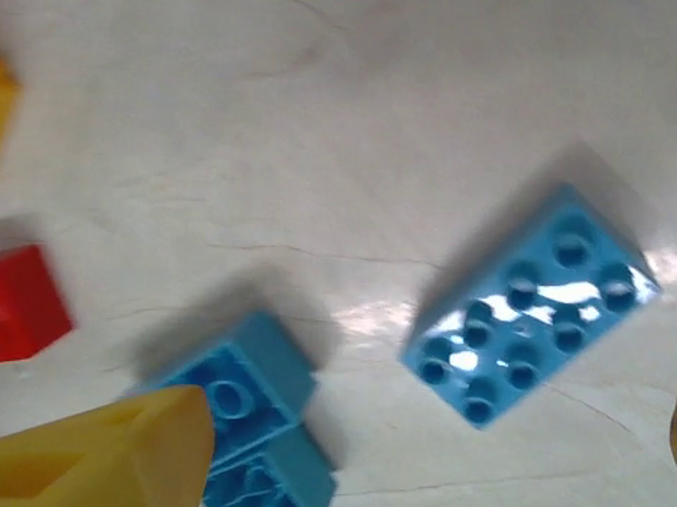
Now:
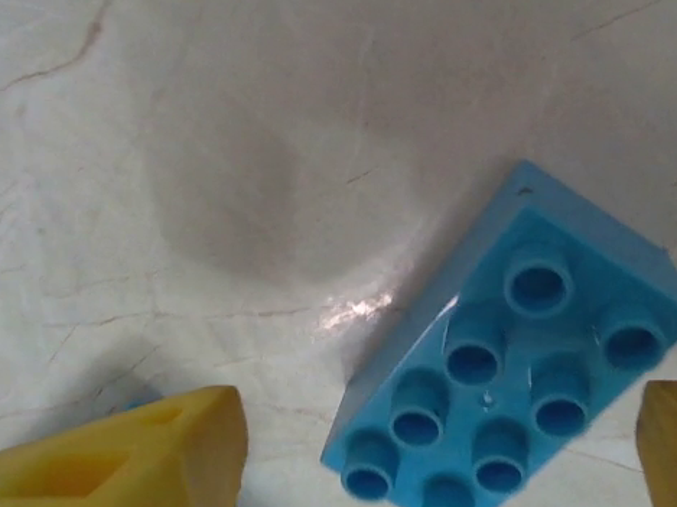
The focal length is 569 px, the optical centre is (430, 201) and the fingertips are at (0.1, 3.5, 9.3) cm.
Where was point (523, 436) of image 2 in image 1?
[538, 355]
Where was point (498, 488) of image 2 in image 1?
[520, 386]
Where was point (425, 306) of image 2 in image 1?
[483, 266]
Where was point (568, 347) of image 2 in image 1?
[580, 298]
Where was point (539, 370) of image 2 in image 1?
[557, 311]
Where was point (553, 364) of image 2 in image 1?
[567, 308]
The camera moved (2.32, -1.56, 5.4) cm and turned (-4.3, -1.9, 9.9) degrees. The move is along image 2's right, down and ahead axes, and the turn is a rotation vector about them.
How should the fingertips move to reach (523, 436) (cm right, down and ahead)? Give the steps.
Match in image 1: (538, 355)
Lens distortion: small
Without the rotation = (538, 355) rotated by (4.3, 1.9, -9.9) degrees = (577, 289)
Parallax in y = 289 - 436 = -147 px
Pixels from centre = 289 - 201 = 88 px
Depth = (focal length * move down - pixels from centre * move ahead) / parallax = (569 * (-1.56) - 88 * 5.4) / (-147) = (-887.64 - 475.2) / (-147) = -1362.84 / (-147) = 9.3 cm
Right of the camera = (x - centre x) * depth / focal length = (523 - 430) * 9.3 / 569 = 1.5 cm
Down from the camera = (y - centre y) * depth / focal length = (436 - 201) * 9.3 / 569 = 3.8 cm
Offset = (right, down, depth) - fingertips = (1.5, 3.8, 9.3) - (0.1, 3.5, 9.3) = (1.4, 0.3, 0.0) cm
Between the fingers? yes
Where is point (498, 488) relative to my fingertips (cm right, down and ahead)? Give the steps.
Match in image 1: (520, 386)
Lens distortion: small
Without the rotation = (520, 386) rotated by (4.3, 1.9, -9.9) degrees = (564, 322)
Parallax in y = 322 - 488 = -166 px
Pixels from centre = 322 - 201 = 121 px
Depth = (focal length * move down - pixels from centre * move ahead) / parallax = (569 * (-1.56) - 121 * 5.4) / (-166) = (-887.64 - 653.4) / (-166) = -1541.04 / (-166) = 9.3 cm
Right of the camera = (x - centre x) * depth / focal length = (498 - 430) * 9.3 / 569 = 1.1 cm
Down from the camera = (y - centre y) * depth / focal length = (488 - 201) * 9.3 / 569 = 4.7 cm
Offset = (right, down, depth) - fingertips = (1.1, 4.7, 9.3) - (0.1, 3.5, 9.3) = (1.0, 1.2, 0.0) cm
Between the fingers? maybe
